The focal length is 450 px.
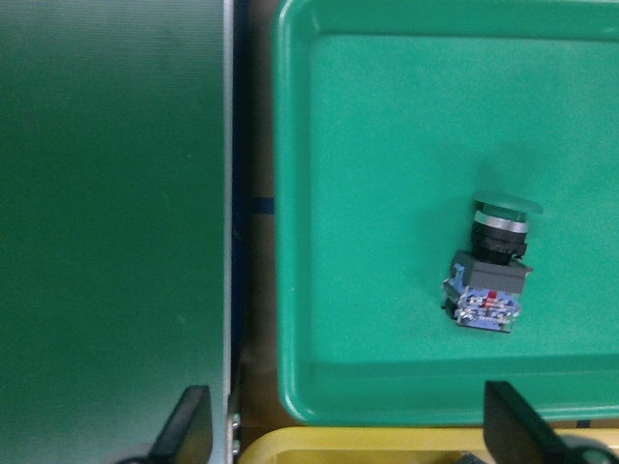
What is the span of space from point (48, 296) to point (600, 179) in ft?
1.022

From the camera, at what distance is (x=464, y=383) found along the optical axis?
0.288 metres

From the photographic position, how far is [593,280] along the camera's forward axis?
11.34 inches

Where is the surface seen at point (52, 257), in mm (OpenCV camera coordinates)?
(-114, 11, 199)

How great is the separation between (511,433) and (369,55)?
0.675ft

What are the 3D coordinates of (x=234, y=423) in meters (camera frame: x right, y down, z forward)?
(-0.038, 0.095, 0.223)

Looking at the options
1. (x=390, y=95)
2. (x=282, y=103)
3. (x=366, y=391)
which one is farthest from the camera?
(x=366, y=391)

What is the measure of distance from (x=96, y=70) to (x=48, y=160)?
0.044 m

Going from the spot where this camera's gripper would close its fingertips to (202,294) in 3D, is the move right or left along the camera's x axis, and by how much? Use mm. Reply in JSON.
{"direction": "left", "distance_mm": 61}

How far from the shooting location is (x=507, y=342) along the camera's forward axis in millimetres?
292

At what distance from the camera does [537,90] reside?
265 millimetres

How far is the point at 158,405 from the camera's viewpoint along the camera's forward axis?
0.211m

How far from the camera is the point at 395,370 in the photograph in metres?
0.290

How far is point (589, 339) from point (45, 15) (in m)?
0.351

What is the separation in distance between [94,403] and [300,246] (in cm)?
12.9

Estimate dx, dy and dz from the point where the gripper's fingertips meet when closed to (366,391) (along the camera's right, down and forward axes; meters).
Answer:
(0.022, 0.042, 0.121)

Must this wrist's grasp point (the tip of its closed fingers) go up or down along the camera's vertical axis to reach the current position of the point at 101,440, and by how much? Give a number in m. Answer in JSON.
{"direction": "down", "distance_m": 0.042}

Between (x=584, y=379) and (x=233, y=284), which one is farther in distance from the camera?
(x=584, y=379)

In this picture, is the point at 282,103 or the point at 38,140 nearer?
the point at 38,140

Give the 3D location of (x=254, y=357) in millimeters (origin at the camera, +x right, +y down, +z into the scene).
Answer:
(-36, 79, 285)

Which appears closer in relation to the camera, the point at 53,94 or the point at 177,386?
the point at 53,94

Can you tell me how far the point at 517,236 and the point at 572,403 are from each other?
118 mm

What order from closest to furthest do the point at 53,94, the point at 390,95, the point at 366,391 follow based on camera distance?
1. the point at 53,94
2. the point at 390,95
3. the point at 366,391

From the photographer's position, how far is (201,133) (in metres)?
0.192

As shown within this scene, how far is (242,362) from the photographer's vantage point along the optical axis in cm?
28.5

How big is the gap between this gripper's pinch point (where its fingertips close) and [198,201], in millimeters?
100

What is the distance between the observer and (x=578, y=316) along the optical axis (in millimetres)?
292
